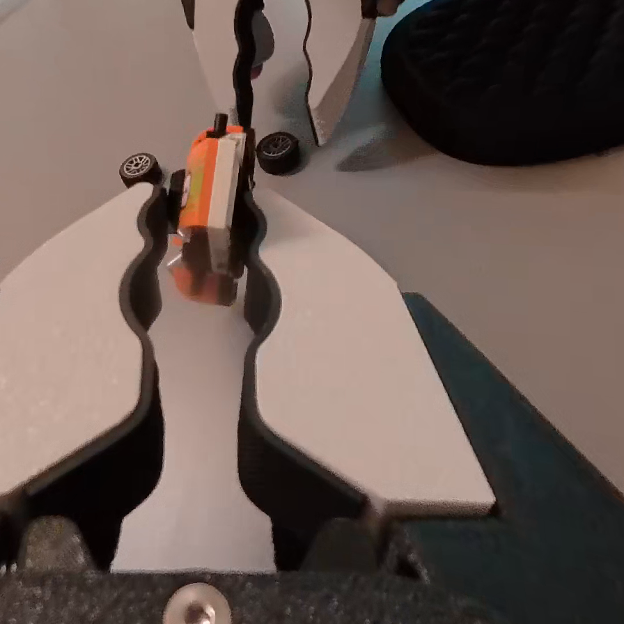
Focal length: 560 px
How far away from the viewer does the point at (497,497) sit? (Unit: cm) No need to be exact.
7

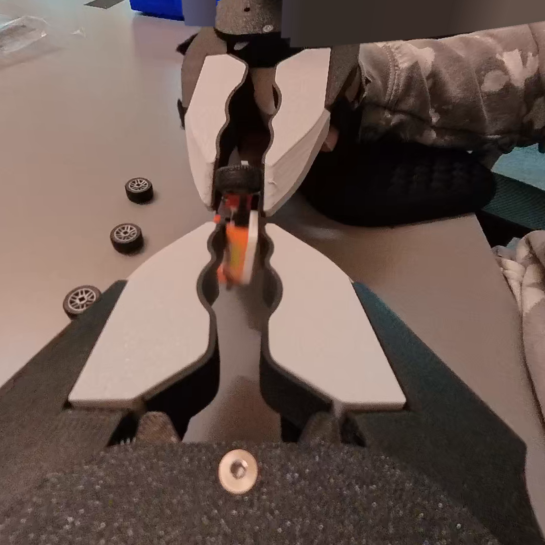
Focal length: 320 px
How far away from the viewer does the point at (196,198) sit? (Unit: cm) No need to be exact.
26

